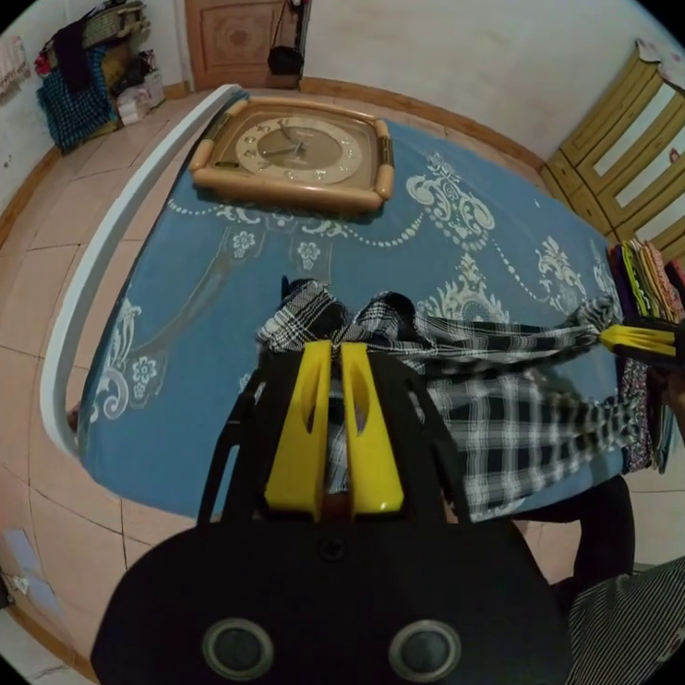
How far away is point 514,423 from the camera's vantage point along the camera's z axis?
17.98 inches

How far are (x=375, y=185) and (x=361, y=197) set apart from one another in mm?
66

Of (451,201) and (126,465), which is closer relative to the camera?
(126,465)

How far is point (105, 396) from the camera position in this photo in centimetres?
31.0

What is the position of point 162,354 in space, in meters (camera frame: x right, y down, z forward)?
(-0.291, 0.016, 0.362)

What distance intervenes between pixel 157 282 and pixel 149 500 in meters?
0.38

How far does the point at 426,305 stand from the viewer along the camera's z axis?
50.5 cm

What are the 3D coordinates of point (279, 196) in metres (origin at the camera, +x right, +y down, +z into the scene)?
(-0.119, -0.283, 0.449)

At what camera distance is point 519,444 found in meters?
0.45

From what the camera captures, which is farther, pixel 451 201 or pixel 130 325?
pixel 451 201

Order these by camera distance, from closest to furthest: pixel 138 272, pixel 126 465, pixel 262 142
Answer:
1. pixel 126 465
2. pixel 138 272
3. pixel 262 142

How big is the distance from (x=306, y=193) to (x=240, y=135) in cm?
30.4

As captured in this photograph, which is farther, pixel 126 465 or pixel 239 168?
pixel 239 168

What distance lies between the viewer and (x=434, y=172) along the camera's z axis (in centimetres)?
65.0

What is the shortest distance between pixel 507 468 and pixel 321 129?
0.91 meters

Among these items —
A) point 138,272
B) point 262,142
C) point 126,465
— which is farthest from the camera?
point 262,142

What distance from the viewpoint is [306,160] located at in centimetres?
51.4

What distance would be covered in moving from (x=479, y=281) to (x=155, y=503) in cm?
78.5

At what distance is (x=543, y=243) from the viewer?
0.69 m

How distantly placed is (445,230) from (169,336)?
0.64 metres

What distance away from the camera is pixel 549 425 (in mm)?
484

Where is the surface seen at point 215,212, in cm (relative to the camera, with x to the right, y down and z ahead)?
(-25.7, -27.0, 46.0)

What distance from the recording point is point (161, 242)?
16.35 inches
